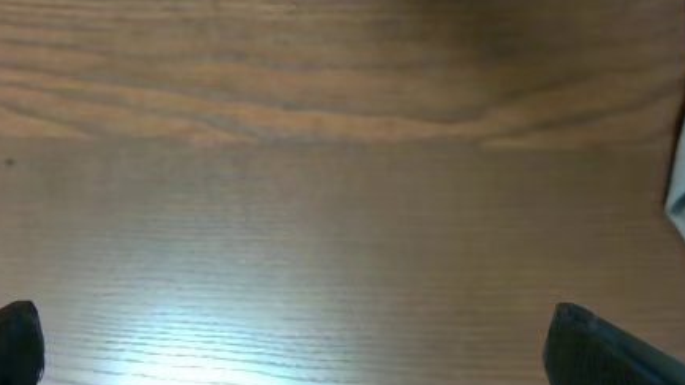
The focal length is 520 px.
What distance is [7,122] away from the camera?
30.9 cm

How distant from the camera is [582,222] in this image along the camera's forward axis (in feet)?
1.077

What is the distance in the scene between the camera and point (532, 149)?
32.6 centimetres

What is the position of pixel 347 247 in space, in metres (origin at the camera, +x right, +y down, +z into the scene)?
(0.002, 0.034, 0.322)

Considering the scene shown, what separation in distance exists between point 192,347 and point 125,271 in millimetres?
63

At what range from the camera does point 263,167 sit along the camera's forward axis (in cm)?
31.8

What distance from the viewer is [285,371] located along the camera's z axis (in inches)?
12.69

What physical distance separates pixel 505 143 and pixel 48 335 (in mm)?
311

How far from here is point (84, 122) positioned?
311 mm

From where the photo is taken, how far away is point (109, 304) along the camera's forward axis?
31.6 centimetres

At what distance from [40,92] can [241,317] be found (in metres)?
0.193

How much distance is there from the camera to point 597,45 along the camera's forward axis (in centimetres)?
32.6

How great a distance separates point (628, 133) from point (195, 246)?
27.5cm

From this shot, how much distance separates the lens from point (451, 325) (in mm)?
326

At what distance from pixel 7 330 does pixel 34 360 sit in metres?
0.013

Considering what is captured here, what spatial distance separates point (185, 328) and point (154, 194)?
8.6cm

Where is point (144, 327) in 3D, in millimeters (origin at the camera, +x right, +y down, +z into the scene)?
(-124, 84, 317)

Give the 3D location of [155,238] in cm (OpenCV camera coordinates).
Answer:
(-11.8, 2.9, 31.6)
